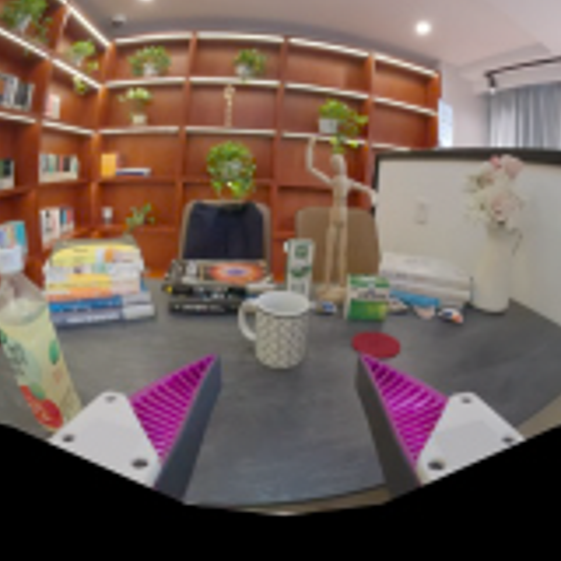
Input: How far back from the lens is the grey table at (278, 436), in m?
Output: about 0.317 meters
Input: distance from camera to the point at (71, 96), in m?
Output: about 1.776 meters
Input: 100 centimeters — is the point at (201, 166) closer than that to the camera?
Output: no
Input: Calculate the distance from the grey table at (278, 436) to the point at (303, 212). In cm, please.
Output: about 105.4 centimeters
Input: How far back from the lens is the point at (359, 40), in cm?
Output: about 211.4 centimeters
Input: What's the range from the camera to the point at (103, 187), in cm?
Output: about 238.3 centimeters
